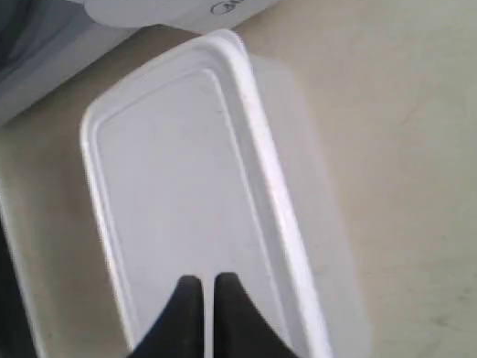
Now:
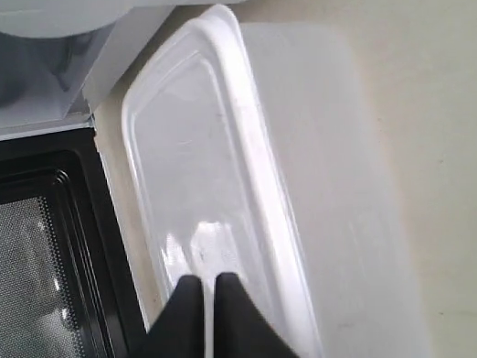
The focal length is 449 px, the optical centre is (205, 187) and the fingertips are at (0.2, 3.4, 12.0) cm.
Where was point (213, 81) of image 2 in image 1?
[215, 85]
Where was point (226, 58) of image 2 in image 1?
[234, 66]
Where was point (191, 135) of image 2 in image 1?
[181, 132]
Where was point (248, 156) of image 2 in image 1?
[255, 143]
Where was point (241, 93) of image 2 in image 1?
[248, 93]
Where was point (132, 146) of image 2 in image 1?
[91, 149]
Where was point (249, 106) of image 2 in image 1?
[255, 103]
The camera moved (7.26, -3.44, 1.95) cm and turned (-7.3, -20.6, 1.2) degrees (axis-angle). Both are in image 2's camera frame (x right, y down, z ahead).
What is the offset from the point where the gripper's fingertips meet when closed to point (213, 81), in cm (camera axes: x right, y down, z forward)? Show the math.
Match in image 1: (215, 85)
Lens distortion: small
Without the rotation = (215, 85) rotated by (7.3, 20.6, -1.2) degrees = (386, 9)
Shift in x = 386 − 213 = 173 px
Pixels from centre = 386 − 205 = 181 px
Depth = (focal length × move right − pixels from centre × move ahead) ÷ shift = (449 × 7.26 − 181 × 1.95) ÷ 173 = (3259.74 − 352.95) ÷ 173 = 2906.79 ÷ 173 = 16.8 cm
Right of the camera = (x − centre x) × depth ÷ focal length = (213 − 205) × 16.8 ÷ 449 = 0.3 cm
Down from the camera = (y − centre y) × depth ÷ focal length = (81 − 187) × 16.8 ÷ 449 = -4.0 cm
Offset = (right, down, depth) − fingertips = (0.3, -4.0, 16.8) − (0.2, 3.4, 12.0) = (0.1, -7.4, 4.8) cm
Would closing now pinch that exact spot? no
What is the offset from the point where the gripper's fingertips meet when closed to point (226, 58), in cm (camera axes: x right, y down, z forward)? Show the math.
Match in image 1: (234, 66)
Lens distortion: small
Without the rotation = (234, 66) rotated by (7.3, 20.6, -1.2) degrees = (410, -16)
Shift in x = 410 − 226 = 184 px
Pixels from centre = 410 − 205 = 205 px
Depth = (focal length × move right − pixels from centre × move ahead) ÷ shift = (449 × 7.26 − 205 × 1.95) ÷ 184 = (3259.74 − 399.75) ÷ 184 = 2859.99 ÷ 184 = 15.5 cm
Right of the camera = (x − centre x) × depth ÷ focal length = (226 − 205) × 15.5 ÷ 449 = 0.7 cm
Down from the camera = (y − centre y) × depth ÷ focal length = (58 − 187) × 15.5 ÷ 449 = -4.5 cm
Offset = (right, down, depth) − fingertips = (0.7, -4.5, 15.5) − (0.2, 3.4, 12.0) = (0.5, -7.9, 3.5) cm
Would closing now pinch that exact spot? no
